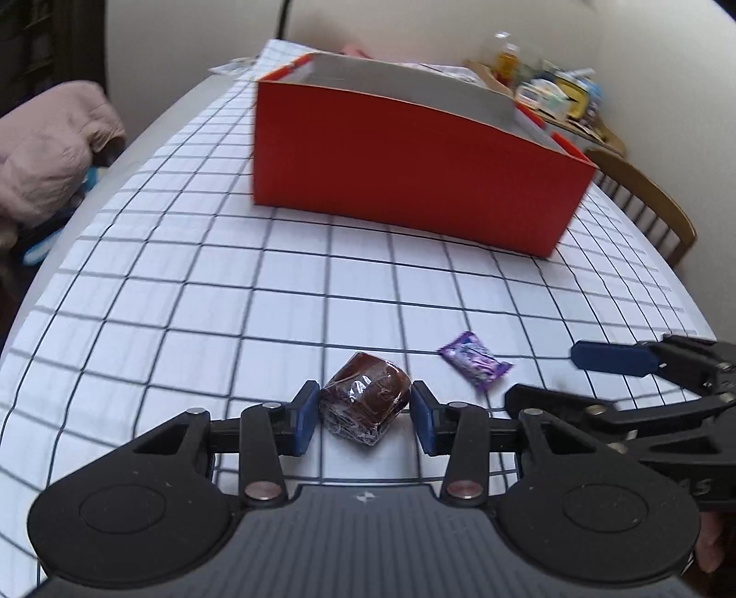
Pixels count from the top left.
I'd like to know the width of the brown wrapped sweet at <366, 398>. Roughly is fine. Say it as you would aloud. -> Three centimetres
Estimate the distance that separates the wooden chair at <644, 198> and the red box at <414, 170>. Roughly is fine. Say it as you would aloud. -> Ninety-nine centimetres
